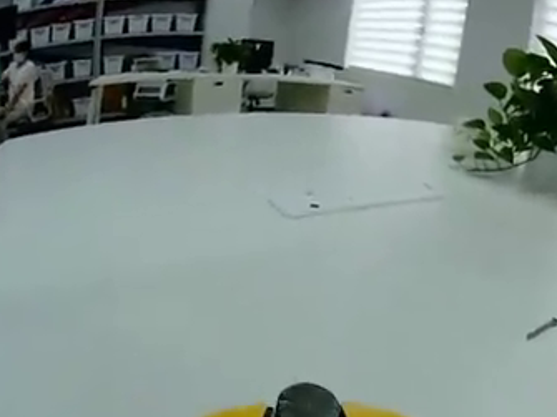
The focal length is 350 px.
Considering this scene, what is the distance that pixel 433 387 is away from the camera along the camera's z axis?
17.2 centimetres

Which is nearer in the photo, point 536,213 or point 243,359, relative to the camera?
point 243,359

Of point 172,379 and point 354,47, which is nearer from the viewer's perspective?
point 172,379

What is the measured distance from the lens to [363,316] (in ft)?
0.753

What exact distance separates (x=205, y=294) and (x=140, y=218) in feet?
0.461

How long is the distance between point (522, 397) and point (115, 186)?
45.6 cm

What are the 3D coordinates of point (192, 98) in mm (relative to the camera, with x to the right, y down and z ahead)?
(-692, -889, 2683)

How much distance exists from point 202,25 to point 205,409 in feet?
17.251

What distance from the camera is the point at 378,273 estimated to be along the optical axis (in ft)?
0.918

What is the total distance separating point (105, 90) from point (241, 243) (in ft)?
15.632

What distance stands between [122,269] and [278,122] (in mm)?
669

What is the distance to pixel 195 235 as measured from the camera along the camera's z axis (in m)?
0.312

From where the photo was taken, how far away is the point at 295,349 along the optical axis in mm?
197

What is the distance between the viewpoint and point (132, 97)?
426.7 cm

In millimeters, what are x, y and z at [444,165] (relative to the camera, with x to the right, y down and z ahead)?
(333, -95, 656)

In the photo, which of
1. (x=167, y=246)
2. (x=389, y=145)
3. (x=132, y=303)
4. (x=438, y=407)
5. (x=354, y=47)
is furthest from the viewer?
(x=354, y=47)

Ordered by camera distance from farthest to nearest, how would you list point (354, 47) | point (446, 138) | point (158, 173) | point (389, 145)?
1. point (354, 47)
2. point (446, 138)
3. point (389, 145)
4. point (158, 173)

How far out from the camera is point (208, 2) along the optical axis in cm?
440.4

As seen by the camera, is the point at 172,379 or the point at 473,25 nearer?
the point at 172,379

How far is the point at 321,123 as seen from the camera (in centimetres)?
88.8

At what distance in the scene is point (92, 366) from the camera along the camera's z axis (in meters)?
0.166

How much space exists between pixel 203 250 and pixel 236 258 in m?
0.031

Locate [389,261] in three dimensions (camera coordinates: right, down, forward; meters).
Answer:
(0.099, 0.046, 0.299)
